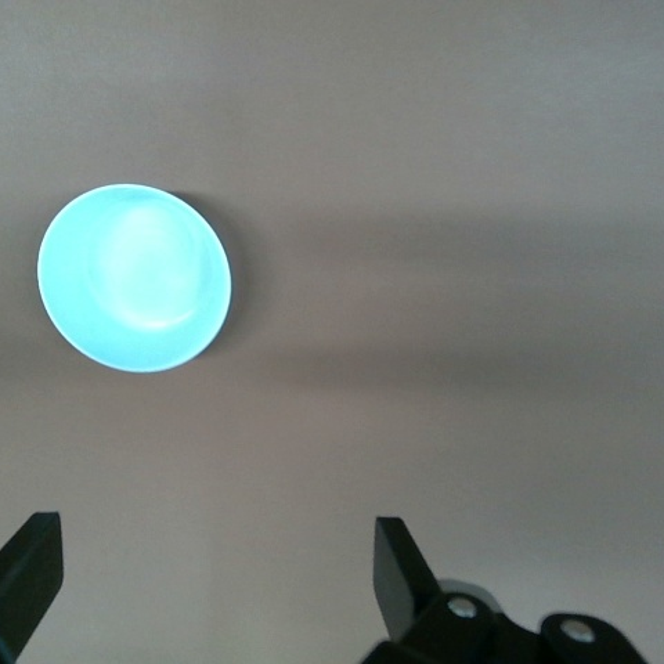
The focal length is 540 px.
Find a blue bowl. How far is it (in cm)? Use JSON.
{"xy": [134, 277], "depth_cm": 37.1}
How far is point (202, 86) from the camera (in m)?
0.333
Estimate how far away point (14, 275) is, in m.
0.378
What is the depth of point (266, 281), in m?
0.375
